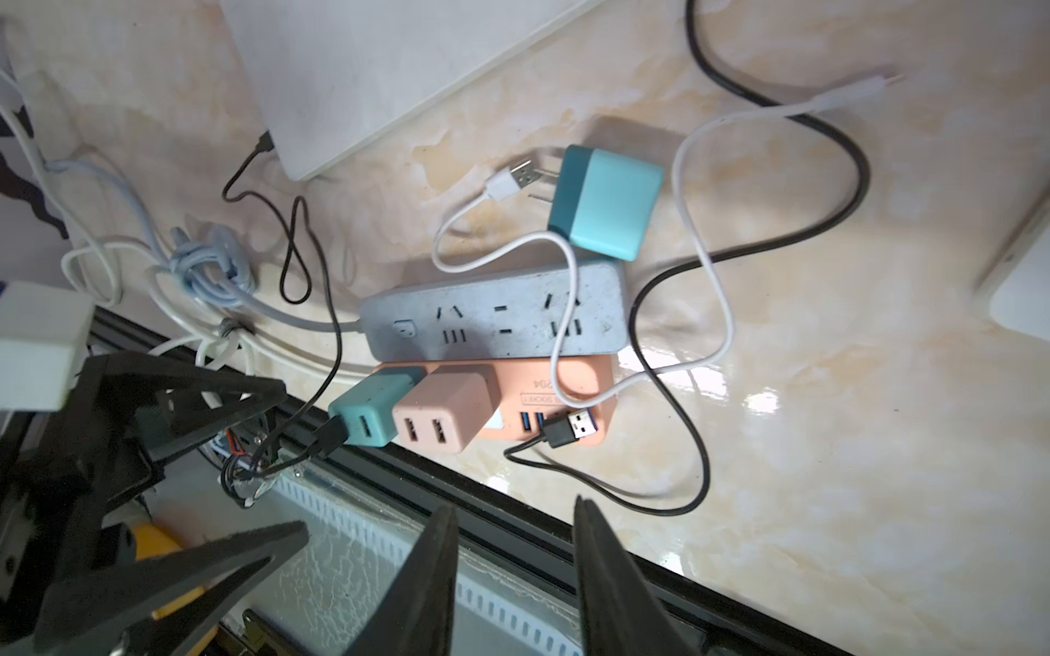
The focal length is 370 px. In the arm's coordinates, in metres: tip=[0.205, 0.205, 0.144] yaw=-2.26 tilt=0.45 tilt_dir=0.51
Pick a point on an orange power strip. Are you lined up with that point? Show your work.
Orange power strip: at (591, 369)
Where the gripper would land: (605, 361)
Gap right in the picture ≈ -0.006 m
Gap up in the picture ≈ -0.004 m
Picture right, in the arm's axes = (cos(yaw), sin(yaw)) = (cos(-2.26), sin(-2.26)) = (-0.636, -0.772)
Picture up, in the arm's axes = (-sin(yaw), cos(yaw)) = (0.772, -0.636)
Move = gap right * picture right + gap up * picture up = -0.006 * (-0.636, -0.772) + (-0.004) * (0.772, -0.636) = (0.001, 0.007) m
Target = tip + move = (0.205, 0.205) + (0.001, 0.007) = (0.206, 0.212) m
Distance to move = sqrt(0.001^2 + 0.007^2) = 0.007 m
Lined up (within 0.02 m)? 0.007 < 0.02, so yes
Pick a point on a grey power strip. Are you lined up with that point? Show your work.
Grey power strip: at (494, 317)
Where the gripper would land: (605, 361)
Gap right in the picture ≈ -0.063 m
Gap up in the picture ≈ 0.015 m
Picture right, in the arm's axes = (cos(yaw), sin(yaw)) = (cos(-2.26), sin(-2.26)) = (-0.636, -0.772)
Picture up, in the arm's axes = (-sin(yaw), cos(yaw)) = (0.772, -0.636)
Move = gap right * picture right + gap up * picture up = -0.063 * (-0.636, -0.772) + 0.015 * (0.772, -0.636) = (0.052, 0.039) m
Target = tip + move = (0.205, 0.205) + (0.052, 0.039) = (0.257, 0.244) m
Distance to move = sqrt(0.052^2 + 0.039^2) = 0.065 m
Lined up (within 0.02 m)? 0.065 >= 0.02, so no
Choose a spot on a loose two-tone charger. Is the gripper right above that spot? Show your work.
Loose two-tone charger: at (607, 198)
Where the gripper would land: (605, 361)
Gap right in the picture ≈ -0.004 m
Gap up in the picture ≈ 0.076 m
Picture right, in the arm's axes = (cos(yaw), sin(yaw)) = (cos(-2.26), sin(-2.26)) = (-0.636, -0.772)
Picture up, in the arm's axes = (-sin(yaw), cos(yaw)) = (0.772, -0.636)
Move = gap right * picture right + gap up * picture up = -0.004 * (-0.636, -0.772) + 0.076 * (0.772, -0.636) = (0.061, -0.045) m
Target = tip + move = (0.205, 0.205) + (0.061, -0.045) = (0.266, 0.160) m
Distance to move = sqrt(0.061^2 + (-0.045)^2) = 0.076 m
Lined up (within 0.02 m)? 0.076 >= 0.02, so no
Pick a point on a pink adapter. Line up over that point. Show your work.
Pink adapter: at (449, 409)
Where the gripper would land: (605, 361)
Gap right in the picture ≈ -0.064 m
Gap up in the picture ≈ -0.017 m
Picture right, in the arm's axes = (cos(yaw), sin(yaw)) = (cos(-2.26), sin(-2.26)) = (-0.636, -0.772)
Picture up, in the arm's axes = (-sin(yaw), cos(yaw)) = (0.772, -0.636)
Move = gap right * picture right + gap up * picture up = -0.064 * (-0.636, -0.772) + (-0.017) * (0.772, -0.636) = (0.028, 0.060) m
Target = tip + move = (0.205, 0.205) + (0.028, 0.060) = (0.233, 0.265) m
Distance to move = sqrt(0.028^2 + 0.060^2) = 0.066 m
Lined up before the move (within 0.02 m)? 0.066 >= 0.02, so no
